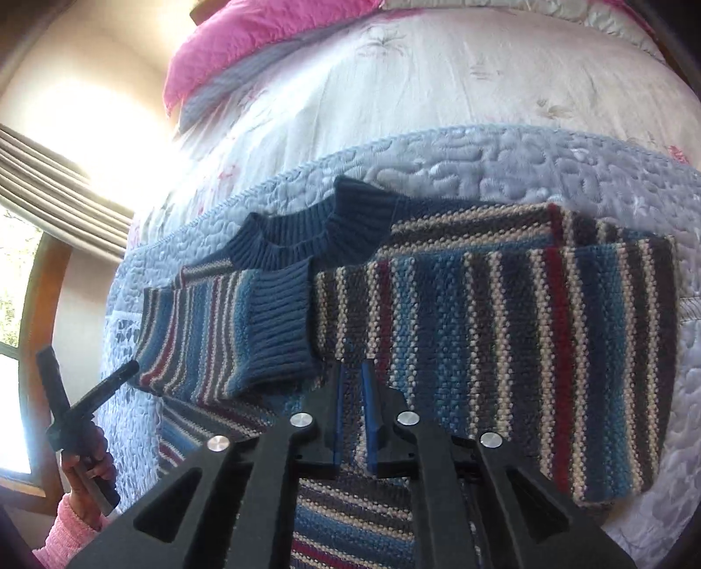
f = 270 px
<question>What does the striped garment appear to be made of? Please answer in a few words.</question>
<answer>Knitted yarn</answer>
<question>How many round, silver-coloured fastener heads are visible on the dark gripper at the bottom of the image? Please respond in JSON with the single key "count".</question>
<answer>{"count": 4}</answer>
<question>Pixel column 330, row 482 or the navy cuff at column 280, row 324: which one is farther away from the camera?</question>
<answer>the navy cuff at column 280, row 324</answer>
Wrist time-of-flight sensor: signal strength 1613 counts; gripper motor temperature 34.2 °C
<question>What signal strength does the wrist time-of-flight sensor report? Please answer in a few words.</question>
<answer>1613 counts</answer>
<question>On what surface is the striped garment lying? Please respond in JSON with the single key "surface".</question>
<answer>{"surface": "bed with a light blue quilted cover"}</answer>
